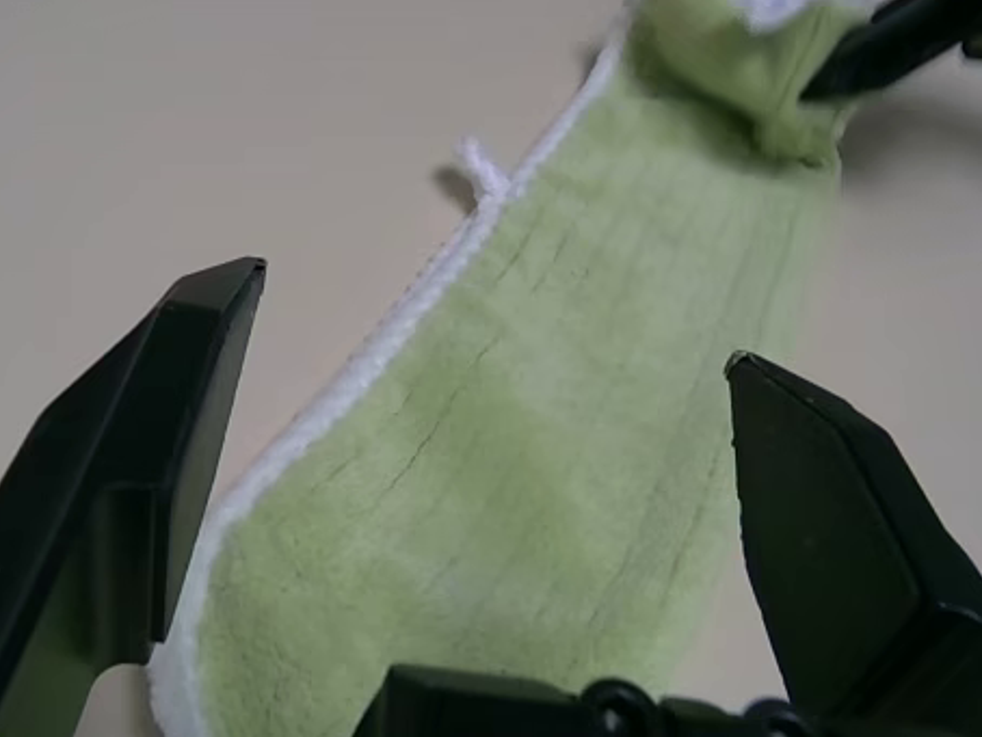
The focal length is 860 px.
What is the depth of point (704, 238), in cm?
30.7
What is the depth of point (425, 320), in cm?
25.0
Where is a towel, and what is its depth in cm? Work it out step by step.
Position in the image: (505, 498)
Endpoints: (396, 306), (727, 546)
Apparent span = √((727 − 396)² + (546 − 306)²) = 409 px
Actual span ≈ 11.2 cm
Depth = focal length × actual span / apparent span = 860 × 11.2 / 409 = 23.6 cm
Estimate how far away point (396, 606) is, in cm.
19.5
